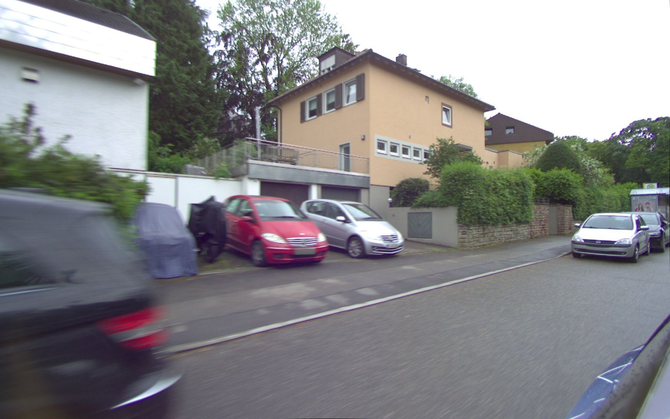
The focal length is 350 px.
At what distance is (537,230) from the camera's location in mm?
17446

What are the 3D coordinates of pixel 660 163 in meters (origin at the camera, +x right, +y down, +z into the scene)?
(53.99, -6.65, 56.72)

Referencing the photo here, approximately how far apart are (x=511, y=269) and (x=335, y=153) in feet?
39.7

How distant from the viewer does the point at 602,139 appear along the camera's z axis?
67.6m

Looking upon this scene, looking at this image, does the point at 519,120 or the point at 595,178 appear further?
the point at 519,120

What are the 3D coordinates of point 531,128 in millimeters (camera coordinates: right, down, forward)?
(23723, -8735, 40928)

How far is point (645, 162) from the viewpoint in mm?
57246

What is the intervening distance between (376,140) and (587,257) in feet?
32.3

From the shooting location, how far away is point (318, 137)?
20.4m

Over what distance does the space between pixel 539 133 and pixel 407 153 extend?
29634 millimetres

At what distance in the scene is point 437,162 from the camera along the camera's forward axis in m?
17.0

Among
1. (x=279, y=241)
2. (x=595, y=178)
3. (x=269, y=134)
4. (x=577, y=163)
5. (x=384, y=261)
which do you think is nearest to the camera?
(x=279, y=241)

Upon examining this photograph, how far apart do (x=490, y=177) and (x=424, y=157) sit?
6.27 metres

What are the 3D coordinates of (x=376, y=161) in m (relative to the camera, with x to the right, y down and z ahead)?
(2.28, -2.10, 17.31)

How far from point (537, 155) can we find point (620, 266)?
19.3 metres

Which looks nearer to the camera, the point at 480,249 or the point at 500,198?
the point at 480,249

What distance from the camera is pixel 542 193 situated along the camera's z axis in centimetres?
2128

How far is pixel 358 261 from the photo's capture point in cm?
903

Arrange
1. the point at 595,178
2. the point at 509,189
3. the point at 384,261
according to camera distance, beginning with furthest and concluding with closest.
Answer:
1. the point at 595,178
2. the point at 509,189
3. the point at 384,261

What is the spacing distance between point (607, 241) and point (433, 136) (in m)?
11.7

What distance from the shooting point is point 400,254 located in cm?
1038

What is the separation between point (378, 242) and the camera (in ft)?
31.3

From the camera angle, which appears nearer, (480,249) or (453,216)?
(480,249)
